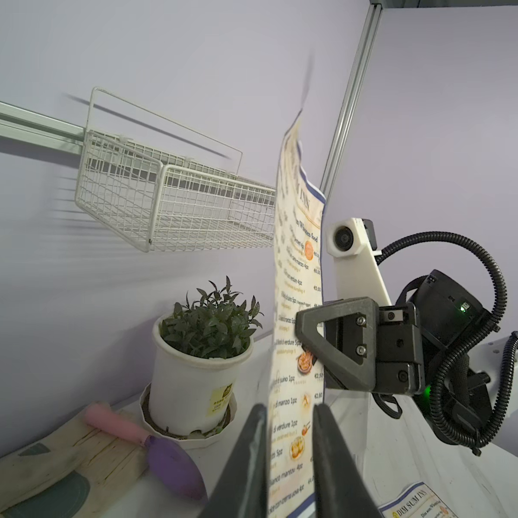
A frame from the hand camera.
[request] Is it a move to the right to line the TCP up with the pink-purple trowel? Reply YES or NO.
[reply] NO
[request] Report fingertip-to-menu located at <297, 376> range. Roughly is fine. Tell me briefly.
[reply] Looks like 86 mm.
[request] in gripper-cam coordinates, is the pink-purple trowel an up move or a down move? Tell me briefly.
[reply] I'd say down.
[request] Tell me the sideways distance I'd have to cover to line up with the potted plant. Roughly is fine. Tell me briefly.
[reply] It comes to 143 mm to the left.
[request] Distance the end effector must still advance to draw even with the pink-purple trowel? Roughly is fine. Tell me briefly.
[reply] 167 mm or so.
